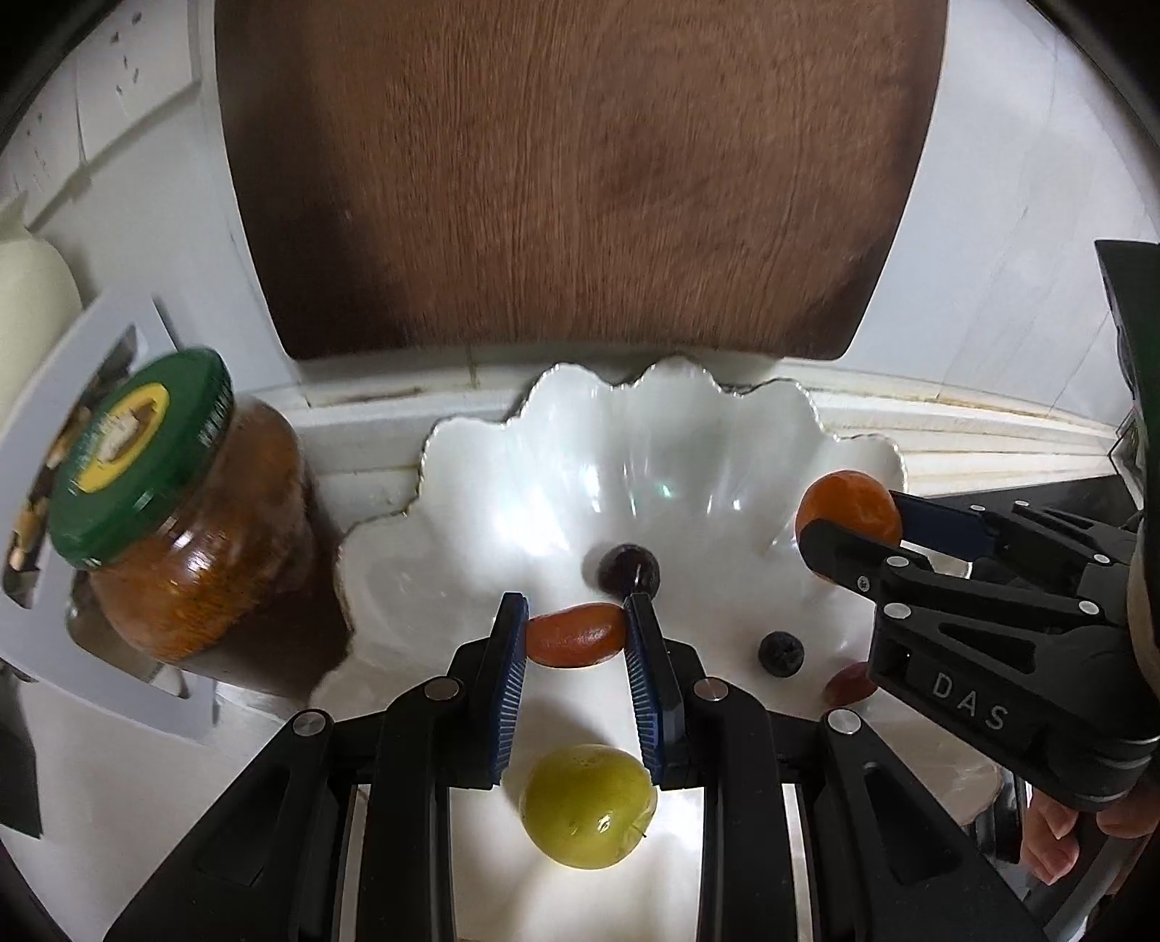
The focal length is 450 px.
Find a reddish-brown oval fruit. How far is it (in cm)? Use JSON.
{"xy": [581, 635], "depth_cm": 11.2}
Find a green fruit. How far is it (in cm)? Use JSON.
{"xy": [589, 799], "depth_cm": 11.5}
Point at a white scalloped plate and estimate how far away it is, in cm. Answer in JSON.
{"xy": [678, 466], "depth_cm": 23.1}
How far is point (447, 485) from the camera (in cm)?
17.8
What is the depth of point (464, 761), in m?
0.065
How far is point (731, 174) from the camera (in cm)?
12.1
